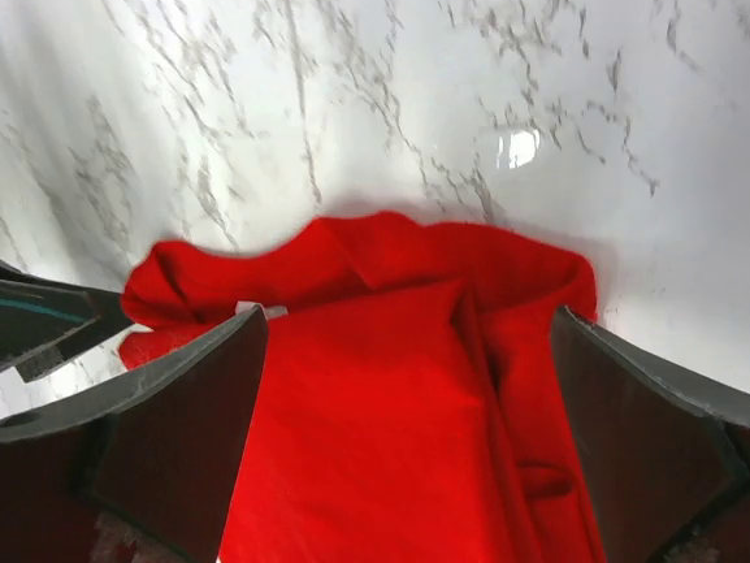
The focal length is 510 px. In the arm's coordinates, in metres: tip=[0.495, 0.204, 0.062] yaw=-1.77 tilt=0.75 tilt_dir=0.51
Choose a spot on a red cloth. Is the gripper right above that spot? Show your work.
Red cloth: at (411, 438)
Spot straight below the gripper: (446, 293)
Offset right in the image ≈ -0.009 m
Offset up in the image ≈ -0.057 m
Image right, in the arm's axes = (cos(yaw), sin(yaw)) = (cos(-1.77), sin(-1.77)) = (-0.198, -0.980)
Image up, in the arm's axes = (-sin(yaw), cos(yaw)) = (0.980, -0.198)
Move = offset right × image right + offset up × image up = -0.009 × (-0.198, -0.980) + (-0.057) × (0.980, -0.198) = (-0.054, 0.020) m
Target = tip + move = (0.495, 0.204) + (-0.054, 0.020) = (0.441, 0.224) m
Length of the move = √((-0.054)² + 0.020²) = 0.058 m
Lined up (within 0.02 m)? 0.058 ≥ 0.02, so no
